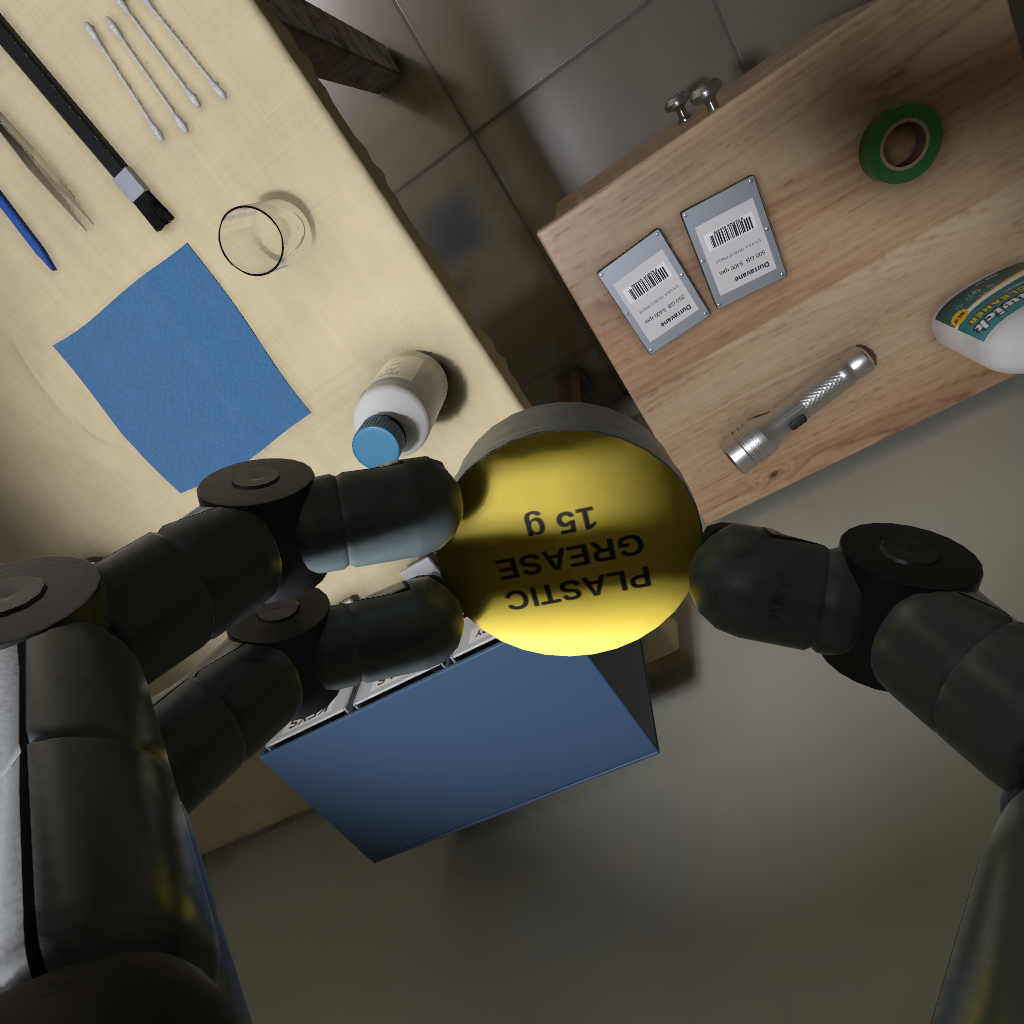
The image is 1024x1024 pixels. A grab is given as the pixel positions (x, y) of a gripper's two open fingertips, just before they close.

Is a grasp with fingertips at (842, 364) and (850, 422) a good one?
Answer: No

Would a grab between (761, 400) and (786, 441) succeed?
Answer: Yes

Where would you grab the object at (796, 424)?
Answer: [[785, 377], [790, 435]]

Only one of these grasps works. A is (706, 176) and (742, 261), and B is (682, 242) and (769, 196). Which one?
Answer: B

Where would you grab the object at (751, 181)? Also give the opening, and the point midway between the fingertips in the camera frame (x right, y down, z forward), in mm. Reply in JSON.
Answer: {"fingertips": [[681, 246], [773, 203]], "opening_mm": 89, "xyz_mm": [204, -272, 649]}

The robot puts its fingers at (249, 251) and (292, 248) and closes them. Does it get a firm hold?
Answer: No

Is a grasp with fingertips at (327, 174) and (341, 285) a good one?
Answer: No

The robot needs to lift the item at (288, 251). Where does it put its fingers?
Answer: [[247, 184], [288, 283]]

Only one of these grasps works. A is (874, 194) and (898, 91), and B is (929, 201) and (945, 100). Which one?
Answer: A

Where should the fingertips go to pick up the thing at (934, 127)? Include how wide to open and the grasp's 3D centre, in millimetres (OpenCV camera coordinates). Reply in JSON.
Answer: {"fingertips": [[884, 195], [909, 90]], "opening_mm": 82, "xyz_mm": [341, -326, 608]}

